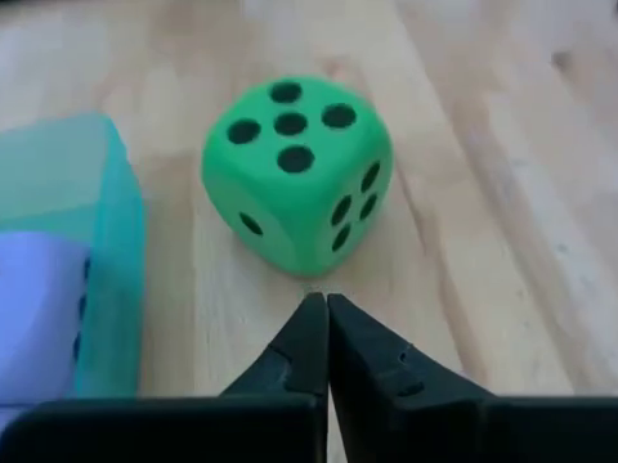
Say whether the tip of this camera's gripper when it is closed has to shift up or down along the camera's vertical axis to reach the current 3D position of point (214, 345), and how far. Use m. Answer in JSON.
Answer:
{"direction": "down", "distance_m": 0.043}

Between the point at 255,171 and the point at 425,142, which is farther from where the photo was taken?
the point at 425,142

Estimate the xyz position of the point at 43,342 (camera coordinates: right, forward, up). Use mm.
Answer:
(-104, 157, -44)

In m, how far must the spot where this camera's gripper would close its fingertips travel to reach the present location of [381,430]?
0.047

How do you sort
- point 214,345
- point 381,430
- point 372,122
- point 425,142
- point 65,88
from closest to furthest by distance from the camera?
point 381,430, point 372,122, point 214,345, point 425,142, point 65,88

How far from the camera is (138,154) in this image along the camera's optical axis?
1.020 ft

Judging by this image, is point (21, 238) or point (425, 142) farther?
point (425, 142)

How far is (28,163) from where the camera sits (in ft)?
0.843

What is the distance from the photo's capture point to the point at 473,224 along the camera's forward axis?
256 millimetres

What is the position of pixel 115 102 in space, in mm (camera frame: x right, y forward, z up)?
(-165, 346, 110)

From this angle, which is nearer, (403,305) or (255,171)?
(255,171)

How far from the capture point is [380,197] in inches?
9.39

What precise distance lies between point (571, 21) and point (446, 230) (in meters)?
0.236

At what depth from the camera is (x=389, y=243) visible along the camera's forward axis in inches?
9.96

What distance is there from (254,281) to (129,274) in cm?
7.2

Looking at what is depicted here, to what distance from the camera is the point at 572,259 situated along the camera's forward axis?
0.239m

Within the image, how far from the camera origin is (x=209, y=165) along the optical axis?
20.1 centimetres

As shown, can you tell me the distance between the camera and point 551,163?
10.82 inches

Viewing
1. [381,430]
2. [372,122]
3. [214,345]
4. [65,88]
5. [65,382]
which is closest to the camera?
[381,430]

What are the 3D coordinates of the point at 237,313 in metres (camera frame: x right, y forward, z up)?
(-0.041, 0.237, -0.047)

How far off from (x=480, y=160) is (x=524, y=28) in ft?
0.497

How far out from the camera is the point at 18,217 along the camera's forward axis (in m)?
0.286

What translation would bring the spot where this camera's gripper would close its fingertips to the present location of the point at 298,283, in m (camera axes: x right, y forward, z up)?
(-0.011, 0.134, -0.010)

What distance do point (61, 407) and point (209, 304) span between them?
0.695 ft

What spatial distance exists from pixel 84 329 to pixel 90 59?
310 millimetres

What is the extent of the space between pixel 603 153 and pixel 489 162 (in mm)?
70

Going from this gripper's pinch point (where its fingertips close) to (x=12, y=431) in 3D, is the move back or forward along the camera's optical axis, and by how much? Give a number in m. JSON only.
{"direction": "back", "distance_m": 0.075}
